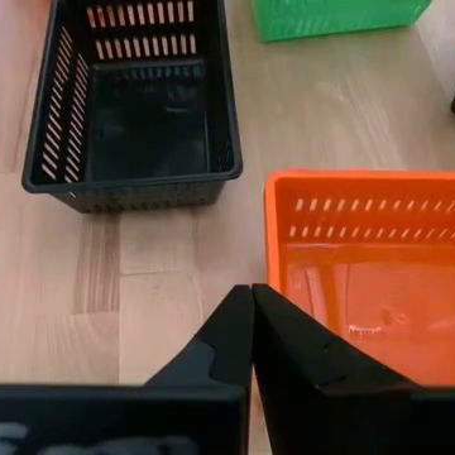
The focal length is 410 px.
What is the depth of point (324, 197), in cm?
20.1
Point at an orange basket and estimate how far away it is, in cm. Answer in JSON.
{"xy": [448, 266], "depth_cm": 23.1}
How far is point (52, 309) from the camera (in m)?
0.230
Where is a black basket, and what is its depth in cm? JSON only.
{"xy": [133, 147], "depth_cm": 27.3}
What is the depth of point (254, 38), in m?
0.319
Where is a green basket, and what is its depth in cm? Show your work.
Location: (290, 19)
Opposite edges: (257, 20), (415, 20)
Apparent size = 415 - 257 = 158 px
Real size ≈ 12.4 cm
Distance = focal length · real size / apparent size = 410 · 12.4 / 158 = 32.2 cm
